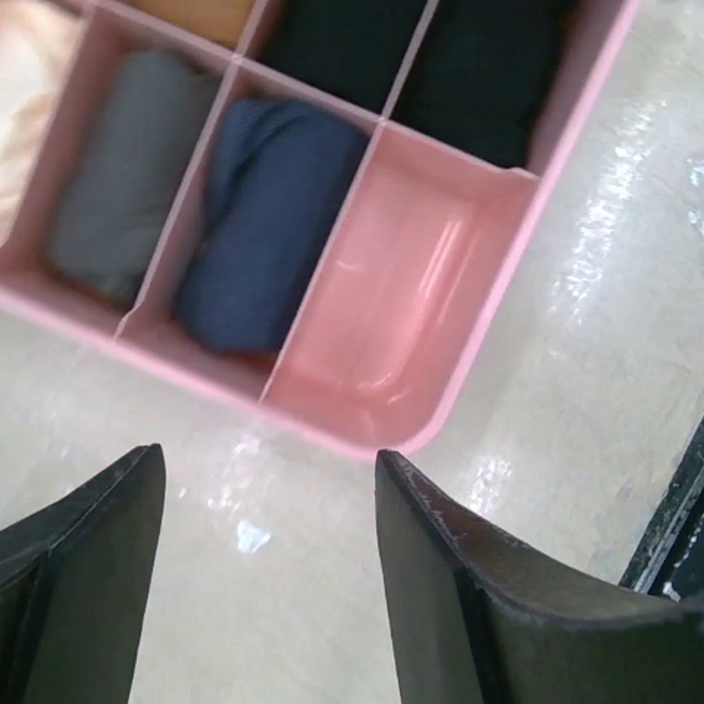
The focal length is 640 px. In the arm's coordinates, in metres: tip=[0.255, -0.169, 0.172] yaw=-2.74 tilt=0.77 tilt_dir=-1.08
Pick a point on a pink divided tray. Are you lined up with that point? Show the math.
Pink divided tray: at (362, 381)
Spot straight below the gripper: (310, 380)
Error right in the image ≈ 0.025 m
Error up in the image ≈ -0.001 m
Image right, in the arm's axes = (cos(yaw), sin(yaw)) = (cos(-2.74), sin(-2.74)) = (-0.920, -0.391)
Image up, in the arm's axes = (-sin(yaw), cos(yaw)) = (0.391, -0.920)
Move = error right × image right + error up × image up = 0.025 × (-0.920, -0.391) + (-0.001) × (0.391, -0.920) = (-0.023, -0.009) m
New position = tip + move = (0.255, -0.169) + (-0.023, -0.009) = (0.232, -0.178) m
Distance to move = √((-0.023)² + (-0.009)²) = 0.025 m
Lined up (within 0.02 m)? 0.025 ≥ 0.02, so no
